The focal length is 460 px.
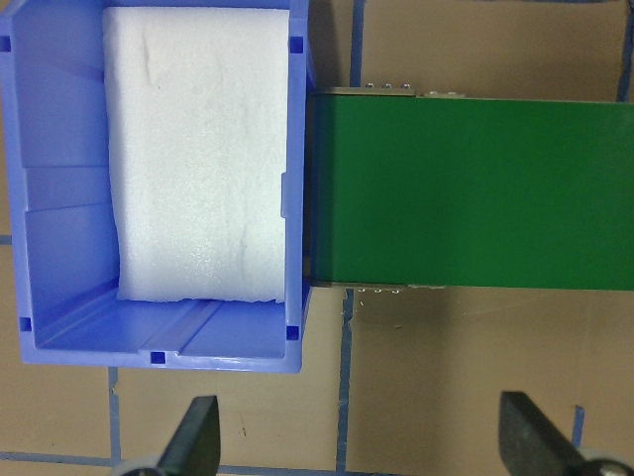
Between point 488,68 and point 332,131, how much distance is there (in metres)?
0.17

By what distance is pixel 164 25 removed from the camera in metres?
0.39

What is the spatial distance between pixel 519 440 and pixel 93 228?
367mm

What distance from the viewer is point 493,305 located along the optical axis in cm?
44.4

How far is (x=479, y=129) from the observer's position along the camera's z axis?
1.157 feet

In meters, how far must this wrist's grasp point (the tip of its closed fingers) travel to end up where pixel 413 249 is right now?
0.22

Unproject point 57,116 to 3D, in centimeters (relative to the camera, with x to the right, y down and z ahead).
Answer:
(-19.8, -9.1, 34.4)

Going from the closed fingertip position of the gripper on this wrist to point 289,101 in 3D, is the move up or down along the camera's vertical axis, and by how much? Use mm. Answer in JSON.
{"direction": "up", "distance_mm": 145}

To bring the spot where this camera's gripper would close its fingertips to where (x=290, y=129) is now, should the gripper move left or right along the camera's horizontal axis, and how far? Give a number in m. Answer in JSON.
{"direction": "left", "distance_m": 0.031}

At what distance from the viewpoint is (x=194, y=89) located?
39.4cm

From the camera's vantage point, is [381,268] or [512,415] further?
[381,268]

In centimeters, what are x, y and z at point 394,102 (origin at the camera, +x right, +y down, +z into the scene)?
(5.6, -10.3, 35.1)

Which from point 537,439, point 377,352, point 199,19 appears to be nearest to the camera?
point 537,439

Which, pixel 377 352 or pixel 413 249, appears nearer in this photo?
pixel 413 249

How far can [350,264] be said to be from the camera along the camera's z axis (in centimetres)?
36.9

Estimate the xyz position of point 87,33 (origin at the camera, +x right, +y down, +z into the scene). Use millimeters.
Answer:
(-193, -168, 376)

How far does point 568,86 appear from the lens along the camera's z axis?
0.41 meters

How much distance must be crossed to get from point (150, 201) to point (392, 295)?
241mm

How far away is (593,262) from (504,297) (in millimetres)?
95

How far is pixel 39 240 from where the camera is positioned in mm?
328

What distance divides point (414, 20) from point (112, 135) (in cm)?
28.5

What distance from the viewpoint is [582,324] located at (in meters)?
0.45

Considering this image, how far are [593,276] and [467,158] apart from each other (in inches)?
5.55

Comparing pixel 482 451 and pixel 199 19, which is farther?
pixel 482 451

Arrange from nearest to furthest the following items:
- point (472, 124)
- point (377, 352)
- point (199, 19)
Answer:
1. point (472, 124)
2. point (199, 19)
3. point (377, 352)

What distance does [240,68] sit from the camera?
39.1 cm

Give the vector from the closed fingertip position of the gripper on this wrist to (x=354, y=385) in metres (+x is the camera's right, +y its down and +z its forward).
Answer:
(0.021, 0.091, 0.301)
